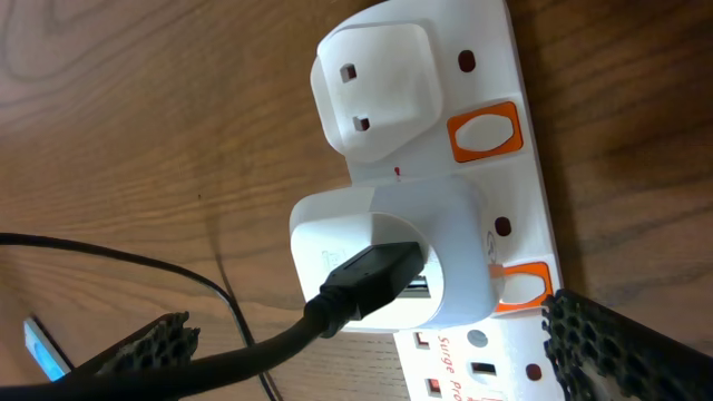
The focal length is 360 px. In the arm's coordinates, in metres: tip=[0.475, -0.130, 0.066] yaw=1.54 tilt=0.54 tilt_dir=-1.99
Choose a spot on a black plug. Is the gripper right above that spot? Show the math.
Black plug: pixel (368, 282)
Spot straight below the gripper: (379, 304)
Error right in the image ≈ 0.009 m (measured in the arm's xy plane; from this camera angle, the point appears left of the landing spot)
Error up in the image ≈ 0.020 m
Image right, in the arm's axes = (cos(yaw), sin(yaw)) = (cos(1.54), sin(1.54)) = (0.031, 1.000)
Image up, in the arm's axes = (-sin(yaw), cos(yaw)) = (-1.000, 0.031)
Move = error right * image right + error up * image up = 0.009 * (0.031, 1.000) + 0.020 * (-1.000, 0.031) = (-0.020, 0.010) m
Goal = tip + move = (0.475, -0.130) + (-0.020, 0.010) = (0.455, -0.120) m
Length of the move = sqrt((-0.020)^2 + 0.010^2) = 0.022 m
Lined up (within 0.02 m)? 0.022 >= 0.02, so no
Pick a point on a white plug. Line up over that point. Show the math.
White plug: pixel (374, 76)
Spot straight below the gripper: (379, 304)
Error right in the image ≈ -0.015 m
Error up in the image ≈ 0.069 m
Image right, in the arm's axes = (cos(yaw), sin(yaw)) = (cos(1.54), sin(1.54)) = (0.031, 1.000)
Image up, in the arm's axes = (-sin(yaw), cos(yaw)) = (-1.000, 0.031)
Move = error right * image right + error up * image up = -0.015 * (0.031, 1.000) + 0.069 * (-1.000, 0.031) = (-0.069, -0.013) m
Goal = tip + move = (0.475, -0.130) + (-0.069, -0.013) = (0.406, -0.143) m
Length of the move = sqrt((-0.069)^2 + (-0.013)^2) = 0.070 m
Already lined up (within 0.02 m)? 0.070 >= 0.02, so no
